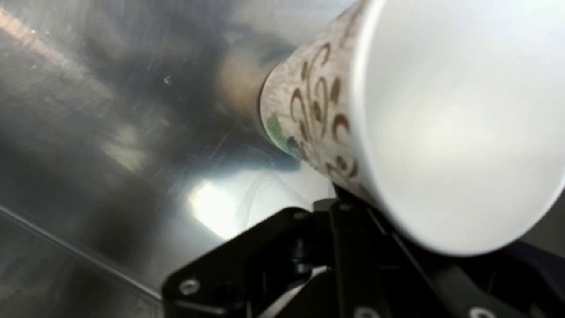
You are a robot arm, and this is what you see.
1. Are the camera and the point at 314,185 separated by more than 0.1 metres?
Yes
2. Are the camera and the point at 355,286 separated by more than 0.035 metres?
Yes
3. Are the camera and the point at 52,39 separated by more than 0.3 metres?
No
